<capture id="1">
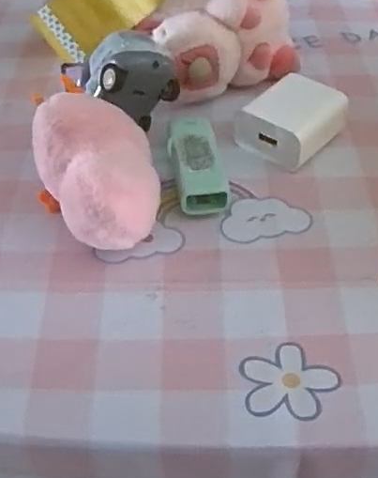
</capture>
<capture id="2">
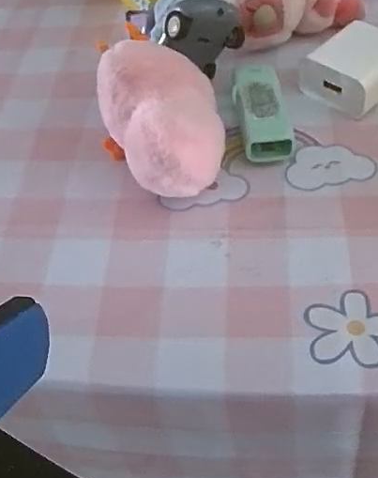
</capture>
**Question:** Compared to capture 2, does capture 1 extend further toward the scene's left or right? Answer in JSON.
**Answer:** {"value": "right"}

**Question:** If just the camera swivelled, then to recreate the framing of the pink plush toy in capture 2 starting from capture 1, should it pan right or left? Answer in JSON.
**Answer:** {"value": "left"}

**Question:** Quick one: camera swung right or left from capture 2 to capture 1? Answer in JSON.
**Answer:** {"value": "right"}

